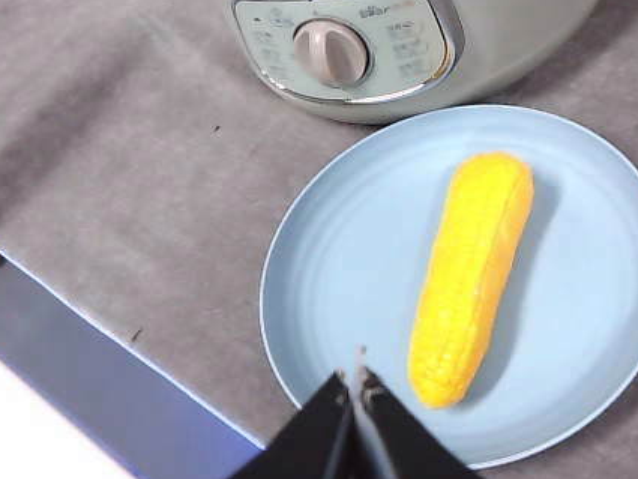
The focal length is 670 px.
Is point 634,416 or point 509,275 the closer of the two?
point 634,416

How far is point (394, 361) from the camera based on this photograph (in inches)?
13.12

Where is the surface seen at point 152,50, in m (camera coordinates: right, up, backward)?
(-0.134, 0.152, -0.559)

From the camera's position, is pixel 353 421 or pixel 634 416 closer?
pixel 353 421

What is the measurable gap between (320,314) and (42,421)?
20.7 cm

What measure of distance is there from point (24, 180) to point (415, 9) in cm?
33.6

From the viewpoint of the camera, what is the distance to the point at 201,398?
14.39 inches

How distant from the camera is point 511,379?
1.009 ft

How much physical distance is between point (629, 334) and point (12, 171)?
451mm

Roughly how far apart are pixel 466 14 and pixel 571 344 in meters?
0.169

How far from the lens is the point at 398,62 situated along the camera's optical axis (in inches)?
13.86

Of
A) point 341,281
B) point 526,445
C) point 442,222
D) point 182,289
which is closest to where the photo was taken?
point 526,445

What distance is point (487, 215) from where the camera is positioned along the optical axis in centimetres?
31.8

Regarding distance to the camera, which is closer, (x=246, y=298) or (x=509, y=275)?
(x=509, y=275)

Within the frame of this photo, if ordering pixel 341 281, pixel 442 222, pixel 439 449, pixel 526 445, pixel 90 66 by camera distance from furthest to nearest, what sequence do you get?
pixel 90 66
pixel 341 281
pixel 442 222
pixel 526 445
pixel 439 449

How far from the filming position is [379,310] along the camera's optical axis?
1.158 ft

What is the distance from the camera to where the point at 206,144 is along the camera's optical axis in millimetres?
475

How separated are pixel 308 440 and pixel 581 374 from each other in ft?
0.761

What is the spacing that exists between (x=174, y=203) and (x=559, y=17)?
0.261 meters

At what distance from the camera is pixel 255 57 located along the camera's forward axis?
401mm

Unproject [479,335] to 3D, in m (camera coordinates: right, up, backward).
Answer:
(0.072, -0.043, -0.300)

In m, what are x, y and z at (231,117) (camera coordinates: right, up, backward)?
(-0.061, 0.085, -0.482)

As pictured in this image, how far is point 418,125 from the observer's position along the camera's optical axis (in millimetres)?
390
